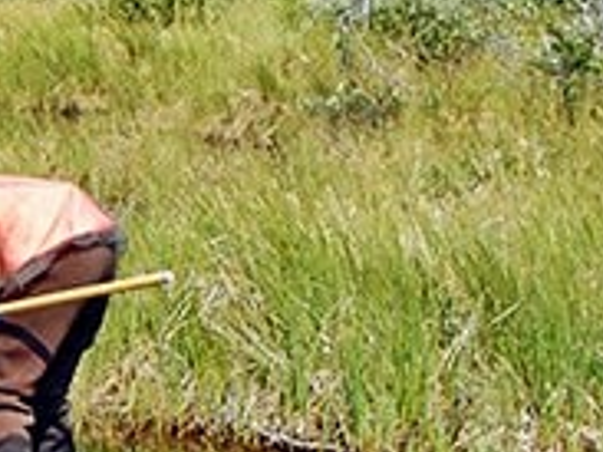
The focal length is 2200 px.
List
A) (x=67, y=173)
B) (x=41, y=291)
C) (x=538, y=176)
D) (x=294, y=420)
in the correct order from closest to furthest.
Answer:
(x=41, y=291), (x=294, y=420), (x=538, y=176), (x=67, y=173)

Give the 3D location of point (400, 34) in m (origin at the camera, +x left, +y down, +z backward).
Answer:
(-0.84, -1.63, -18.94)

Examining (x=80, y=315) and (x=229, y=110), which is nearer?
(x=80, y=315)

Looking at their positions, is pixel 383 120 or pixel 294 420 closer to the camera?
pixel 294 420

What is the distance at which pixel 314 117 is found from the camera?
16.7 metres

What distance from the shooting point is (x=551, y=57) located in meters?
16.1

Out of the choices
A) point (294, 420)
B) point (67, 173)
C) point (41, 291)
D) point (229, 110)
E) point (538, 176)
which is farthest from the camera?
point (229, 110)

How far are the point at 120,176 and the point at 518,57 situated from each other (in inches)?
190

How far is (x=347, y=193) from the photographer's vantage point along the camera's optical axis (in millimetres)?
10859

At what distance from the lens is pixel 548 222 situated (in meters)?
9.72

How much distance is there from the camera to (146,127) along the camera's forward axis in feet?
53.4

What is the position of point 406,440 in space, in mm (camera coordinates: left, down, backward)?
(-369, 759, -7949)

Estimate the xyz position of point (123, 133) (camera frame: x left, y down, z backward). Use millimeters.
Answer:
(1268, -659, -15727)

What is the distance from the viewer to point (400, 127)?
605 inches

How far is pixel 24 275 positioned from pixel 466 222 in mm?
3370

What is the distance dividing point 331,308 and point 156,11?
13.3m

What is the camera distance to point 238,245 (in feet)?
30.3

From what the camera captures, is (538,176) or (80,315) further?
(538,176)

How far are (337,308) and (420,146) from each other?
15.6 feet

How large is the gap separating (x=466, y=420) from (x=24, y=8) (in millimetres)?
16038

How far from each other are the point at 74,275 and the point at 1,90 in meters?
12.5

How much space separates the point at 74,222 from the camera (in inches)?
270

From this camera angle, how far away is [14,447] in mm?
6932
